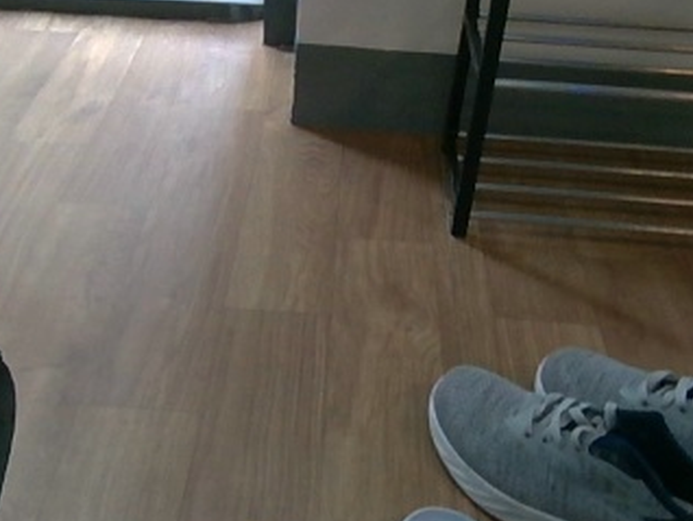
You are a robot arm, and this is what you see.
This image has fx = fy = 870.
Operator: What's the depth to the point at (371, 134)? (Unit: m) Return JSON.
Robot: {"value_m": 1.118}
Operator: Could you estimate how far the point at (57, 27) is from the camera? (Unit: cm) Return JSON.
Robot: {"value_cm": 137.5}
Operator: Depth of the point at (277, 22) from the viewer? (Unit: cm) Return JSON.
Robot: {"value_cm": 128.8}
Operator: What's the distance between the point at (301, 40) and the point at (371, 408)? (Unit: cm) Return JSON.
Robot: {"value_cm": 50.4}
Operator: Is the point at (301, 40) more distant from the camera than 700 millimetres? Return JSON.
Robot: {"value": true}
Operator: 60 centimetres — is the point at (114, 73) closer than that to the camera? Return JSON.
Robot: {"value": false}
